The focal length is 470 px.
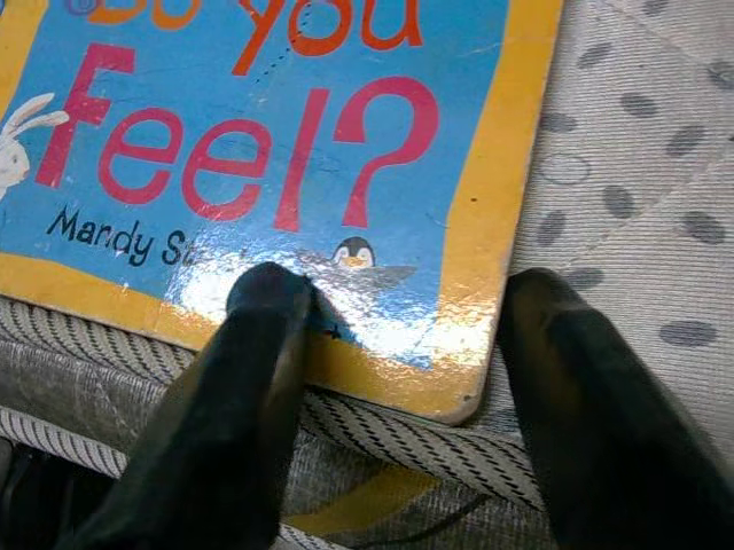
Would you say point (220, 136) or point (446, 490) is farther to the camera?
point (220, 136)

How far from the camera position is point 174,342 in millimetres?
106

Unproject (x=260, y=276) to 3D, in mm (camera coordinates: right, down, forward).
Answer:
(-21, 1, 93)

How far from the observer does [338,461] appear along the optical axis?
0.301ft

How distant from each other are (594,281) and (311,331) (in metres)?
0.057

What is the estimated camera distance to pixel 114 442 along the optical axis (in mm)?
113

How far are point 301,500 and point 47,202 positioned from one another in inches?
3.88

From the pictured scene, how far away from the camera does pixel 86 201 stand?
119 millimetres

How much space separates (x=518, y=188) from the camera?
0.308ft

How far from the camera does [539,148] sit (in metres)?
0.095

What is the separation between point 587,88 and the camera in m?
0.098

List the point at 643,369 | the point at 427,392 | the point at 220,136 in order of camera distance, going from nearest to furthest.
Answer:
the point at 643,369 < the point at 427,392 < the point at 220,136

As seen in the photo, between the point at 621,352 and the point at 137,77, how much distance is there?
131mm

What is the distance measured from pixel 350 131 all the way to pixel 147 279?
0.059 m

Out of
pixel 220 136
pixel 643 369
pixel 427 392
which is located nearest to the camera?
pixel 643 369

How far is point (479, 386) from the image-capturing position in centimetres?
8.8

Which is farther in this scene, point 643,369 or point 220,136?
point 220,136

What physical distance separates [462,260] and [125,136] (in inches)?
3.63

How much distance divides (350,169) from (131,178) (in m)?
0.058

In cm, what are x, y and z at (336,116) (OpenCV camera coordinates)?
(-0.7, -3.6, 10.8)

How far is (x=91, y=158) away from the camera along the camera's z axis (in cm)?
12.1

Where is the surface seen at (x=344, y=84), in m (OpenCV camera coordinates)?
(-0.005, -0.044, 0.110)

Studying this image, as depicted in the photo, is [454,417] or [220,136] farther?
[220,136]
